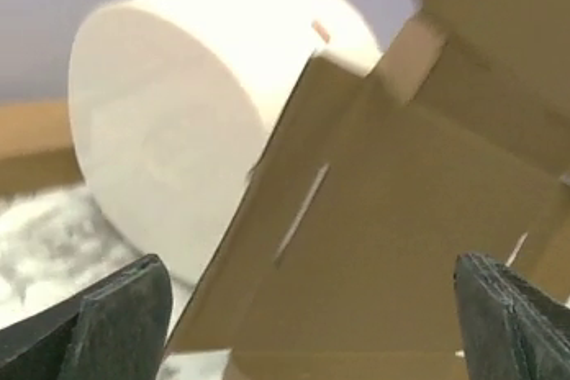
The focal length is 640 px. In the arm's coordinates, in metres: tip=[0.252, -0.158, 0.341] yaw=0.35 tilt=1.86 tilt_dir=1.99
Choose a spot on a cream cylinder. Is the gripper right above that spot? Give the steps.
Cream cylinder: pixel (182, 72)
Where the gripper would land: below the image
Gap right in the image ~ -0.081 m
Gap up in the image ~ 0.315 m
Image right, in the arm's axes = (cos(yaw), sin(yaw)) = (cos(0.35), sin(0.35)) = (0.939, 0.343)
Image up, in the arm's axes = (-sin(yaw), cos(yaw)) = (-0.343, 0.939)
Move = gap right * image right + gap up * image up = -0.081 * (0.939, 0.343) + 0.315 * (-0.343, 0.939) = (-0.184, 0.268) m
New position = tip + move = (0.252, -0.158) + (-0.184, 0.268) = (0.068, 0.110) m
Length of the move = sqrt((-0.184)**2 + 0.268**2) = 0.325 m
Lined up (within 0.02 m)? 0.325 >= 0.02, so no
